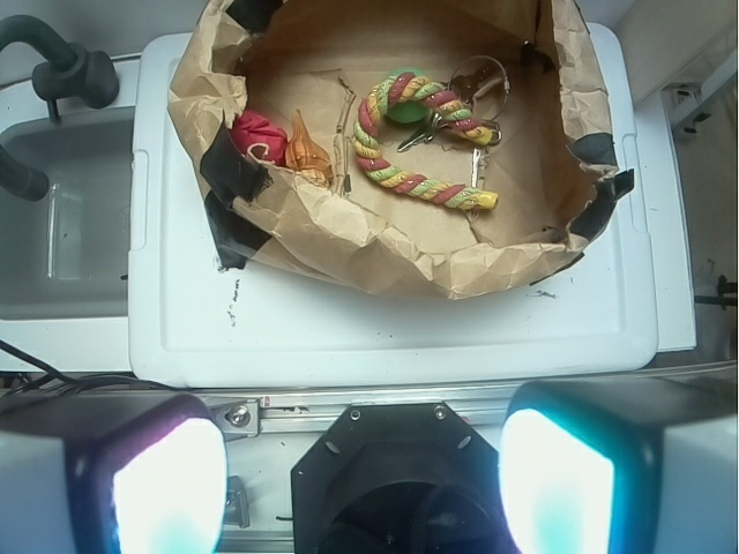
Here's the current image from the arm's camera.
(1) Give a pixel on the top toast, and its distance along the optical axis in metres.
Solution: I can't see the top toast here.
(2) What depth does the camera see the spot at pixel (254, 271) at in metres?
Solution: That's 0.300 m.
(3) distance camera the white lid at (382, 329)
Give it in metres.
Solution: Approximately 0.294 m.
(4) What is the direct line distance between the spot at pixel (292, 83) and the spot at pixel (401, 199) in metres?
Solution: It comes to 0.134 m.
